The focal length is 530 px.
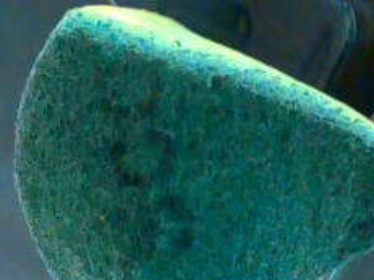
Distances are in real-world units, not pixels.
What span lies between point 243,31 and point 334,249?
0.539ft

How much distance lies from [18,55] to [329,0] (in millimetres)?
134

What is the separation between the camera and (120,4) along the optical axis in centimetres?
22.6

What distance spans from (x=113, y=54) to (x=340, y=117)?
33mm

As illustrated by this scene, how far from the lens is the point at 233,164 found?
0.235 feet

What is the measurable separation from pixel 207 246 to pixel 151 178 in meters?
0.01

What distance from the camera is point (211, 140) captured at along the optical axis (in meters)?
0.07

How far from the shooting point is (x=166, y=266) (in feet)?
0.24

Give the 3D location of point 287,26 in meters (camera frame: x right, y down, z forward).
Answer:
(0.042, -0.047, 0.227)

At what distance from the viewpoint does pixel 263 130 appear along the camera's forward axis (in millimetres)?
72

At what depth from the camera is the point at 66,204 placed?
7.9cm

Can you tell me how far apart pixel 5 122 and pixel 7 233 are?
55mm

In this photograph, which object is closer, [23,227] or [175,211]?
[175,211]

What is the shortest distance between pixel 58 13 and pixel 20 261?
12.0 cm

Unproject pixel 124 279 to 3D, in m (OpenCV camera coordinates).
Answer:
(-0.009, 0.020, 0.074)

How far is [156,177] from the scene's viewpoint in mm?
72

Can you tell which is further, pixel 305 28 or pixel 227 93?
pixel 305 28

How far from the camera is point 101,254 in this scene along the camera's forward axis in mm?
76

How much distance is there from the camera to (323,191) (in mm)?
73

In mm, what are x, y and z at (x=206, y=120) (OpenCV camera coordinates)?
(3, -2, 71)
